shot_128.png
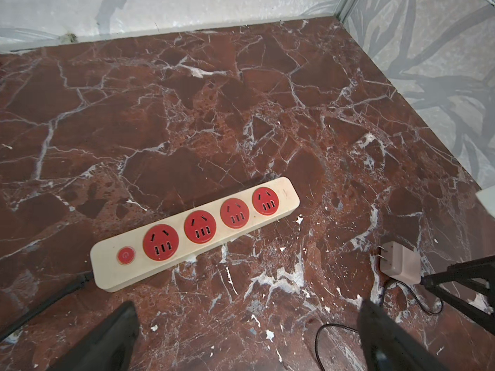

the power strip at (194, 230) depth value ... 0.271 m
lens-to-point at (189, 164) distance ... 0.337 m
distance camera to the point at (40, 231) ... 0.258 m
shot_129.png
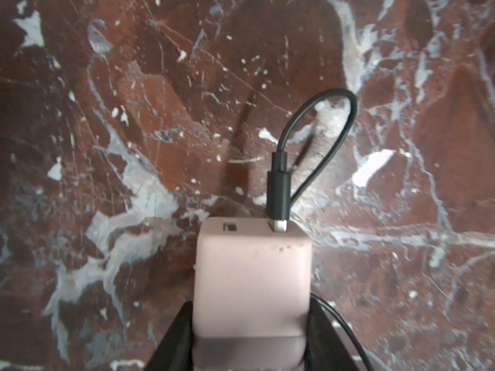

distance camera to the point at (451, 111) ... 0.131 m
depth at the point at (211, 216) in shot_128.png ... 0.282 m
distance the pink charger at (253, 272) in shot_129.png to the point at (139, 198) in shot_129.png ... 0.059 m
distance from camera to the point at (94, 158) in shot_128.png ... 0.305 m
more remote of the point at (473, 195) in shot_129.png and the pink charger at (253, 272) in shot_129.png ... The point at (473, 195) in shot_129.png
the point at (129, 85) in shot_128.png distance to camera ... 0.364 m
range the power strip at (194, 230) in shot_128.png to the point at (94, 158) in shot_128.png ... 0.164 m
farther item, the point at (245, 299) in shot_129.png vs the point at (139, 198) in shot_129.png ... The point at (139, 198) in shot_129.png
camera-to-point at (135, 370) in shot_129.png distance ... 0.113 m
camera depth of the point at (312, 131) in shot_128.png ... 0.427 m
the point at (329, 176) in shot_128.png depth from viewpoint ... 0.394 m
